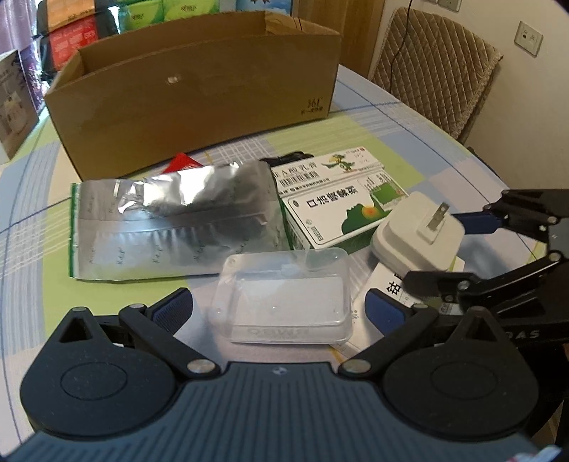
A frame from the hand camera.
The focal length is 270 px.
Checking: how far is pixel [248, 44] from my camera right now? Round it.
23 centimeters
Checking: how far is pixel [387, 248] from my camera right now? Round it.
18 centimeters
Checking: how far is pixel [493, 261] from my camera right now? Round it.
24 centimeters
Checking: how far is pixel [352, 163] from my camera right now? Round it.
26 centimeters
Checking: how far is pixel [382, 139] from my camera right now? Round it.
36 centimeters
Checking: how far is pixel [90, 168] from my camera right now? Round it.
21 centimeters
